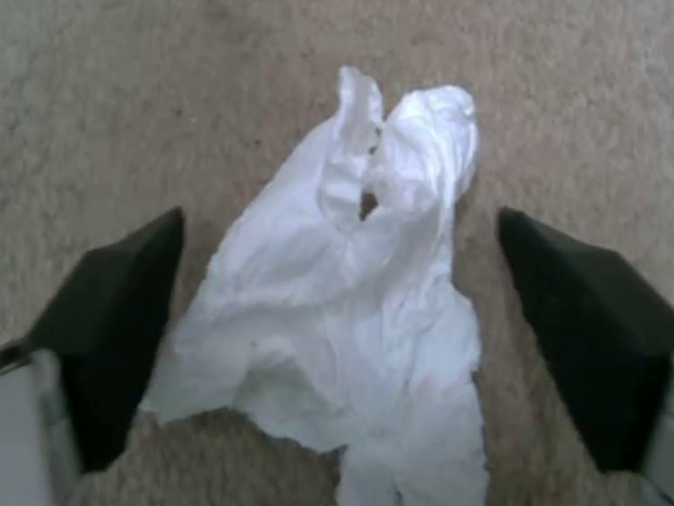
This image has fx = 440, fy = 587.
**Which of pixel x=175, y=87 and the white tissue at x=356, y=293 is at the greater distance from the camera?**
pixel x=175, y=87

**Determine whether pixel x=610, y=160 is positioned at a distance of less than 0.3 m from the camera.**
yes

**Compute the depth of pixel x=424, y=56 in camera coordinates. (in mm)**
approx. 146 mm

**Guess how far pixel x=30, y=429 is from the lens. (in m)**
approx. 0.065 m

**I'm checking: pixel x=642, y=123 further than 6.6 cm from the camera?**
yes

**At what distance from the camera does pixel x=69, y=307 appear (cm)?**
approx. 8.4 cm

